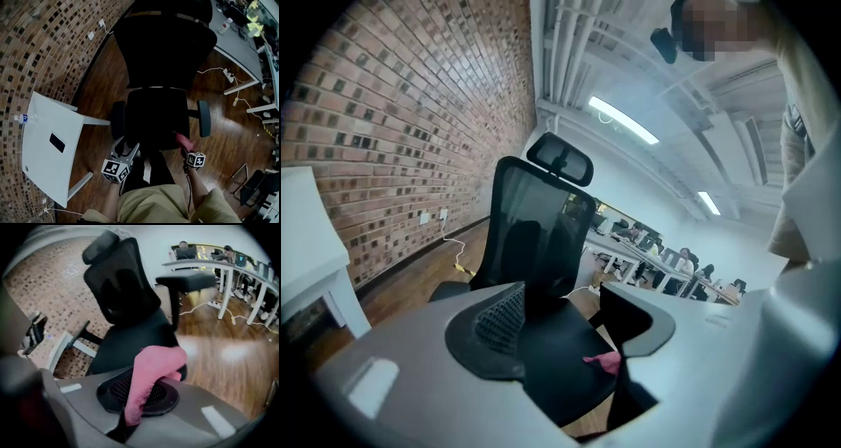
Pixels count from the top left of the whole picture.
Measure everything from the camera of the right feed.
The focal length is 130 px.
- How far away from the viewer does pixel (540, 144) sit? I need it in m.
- approximately 0.51 m
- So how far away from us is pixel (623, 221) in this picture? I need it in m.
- approximately 2.89 m
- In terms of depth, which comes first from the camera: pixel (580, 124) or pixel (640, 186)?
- pixel (580, 124)
